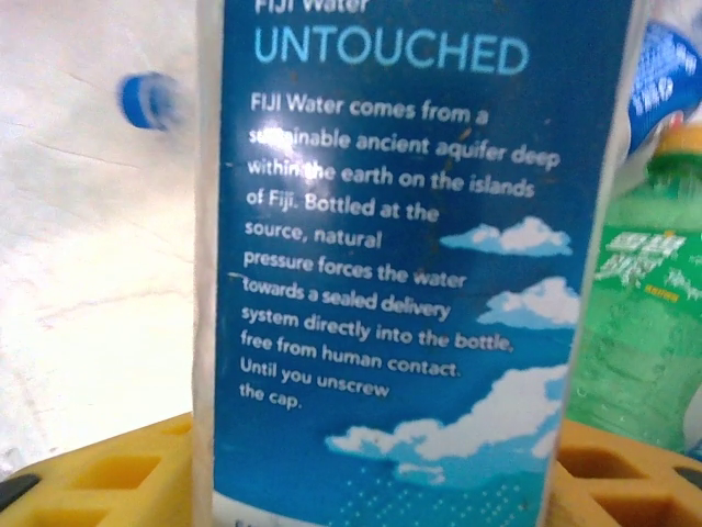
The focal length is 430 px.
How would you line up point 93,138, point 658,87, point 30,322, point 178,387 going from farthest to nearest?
1. point 93,138
2. point 30,322
3. point 178,387
4. point 658,87

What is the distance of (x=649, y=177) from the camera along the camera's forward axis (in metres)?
0.19

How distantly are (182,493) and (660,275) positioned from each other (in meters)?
0.17

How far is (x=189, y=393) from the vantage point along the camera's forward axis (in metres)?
0.23

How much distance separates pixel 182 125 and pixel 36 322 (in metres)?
0.15

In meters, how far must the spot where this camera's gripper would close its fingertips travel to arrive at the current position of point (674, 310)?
0.13

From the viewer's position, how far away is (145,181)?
0.872 ft

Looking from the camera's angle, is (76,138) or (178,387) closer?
(178,387)

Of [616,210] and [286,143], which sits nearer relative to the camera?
[286,143]

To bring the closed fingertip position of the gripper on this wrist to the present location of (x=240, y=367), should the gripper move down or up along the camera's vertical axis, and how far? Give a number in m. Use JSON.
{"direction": "up", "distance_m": 0.022}

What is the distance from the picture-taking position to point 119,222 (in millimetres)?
261

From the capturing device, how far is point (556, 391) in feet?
0.15

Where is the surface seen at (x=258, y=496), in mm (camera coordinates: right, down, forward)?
(-11, 30, 55)

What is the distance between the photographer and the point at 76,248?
0.26 metres

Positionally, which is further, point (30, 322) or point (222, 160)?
point (30, 322)

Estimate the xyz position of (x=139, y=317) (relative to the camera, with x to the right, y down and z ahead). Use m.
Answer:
(-0.116, 0.030, 0.242)

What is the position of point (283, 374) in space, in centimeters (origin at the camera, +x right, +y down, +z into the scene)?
(-0.7, 1.3, 5.2)

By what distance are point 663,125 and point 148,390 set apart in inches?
11.02

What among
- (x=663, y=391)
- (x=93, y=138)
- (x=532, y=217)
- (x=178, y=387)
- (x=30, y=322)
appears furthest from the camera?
(x=93, y=138)

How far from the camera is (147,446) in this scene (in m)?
0.07

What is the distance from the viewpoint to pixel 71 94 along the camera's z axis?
0.962 ft

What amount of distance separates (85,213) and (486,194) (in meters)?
0.28

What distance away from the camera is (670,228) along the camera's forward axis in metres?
0.16

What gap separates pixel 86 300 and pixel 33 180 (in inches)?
3.78

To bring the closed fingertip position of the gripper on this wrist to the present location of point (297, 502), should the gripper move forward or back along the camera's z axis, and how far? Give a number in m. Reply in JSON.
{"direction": "back", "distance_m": 0.040}

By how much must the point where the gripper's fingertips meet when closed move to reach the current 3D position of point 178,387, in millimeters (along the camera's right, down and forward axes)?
(-91, 30, 135)

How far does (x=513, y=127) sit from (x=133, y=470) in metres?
0.07
